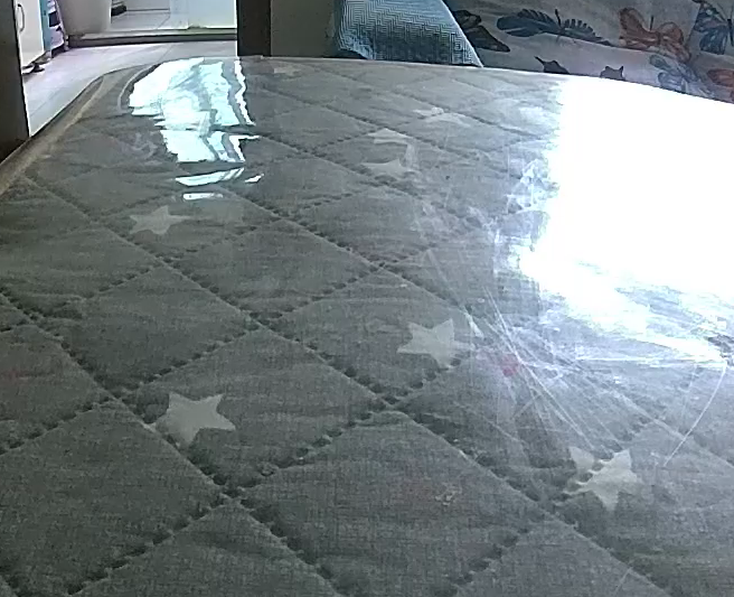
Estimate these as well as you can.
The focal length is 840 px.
Prompt: Distance of the spot at (573, 31) from the lens?
Options: 38.9in | 64.0in | 173.0in | 105.2in
Response: 64.0in

Prompt: What's the camera's distance to the spot at (10, 192)?
Options: 12.8in | 43.5in | 23.6in
Response: 12.8in

Prompt: At what distance from the camera does the spot at (223, 370) appear?
Options: 15.6in | 4.8in | 8.6in
Response: 8.6in

Prompt: How far would I have to move to get from the spot at (152, 7) to the spot at (72, 431) in a straight line?
Options: 659.4in | 322.9in | 158.1in
Response: 158.1in

Prompt: Does the camera see the spot at (152, 7) from a shorter distance than the spot at (615, 534)?
Options: No | Yes
Response: No

Prompt: How far off is the spot at (72, 431) from whoever took this picture?
Options: 12.4in | 7.6in | 2.9in | 4.7in
Response: 7.6in

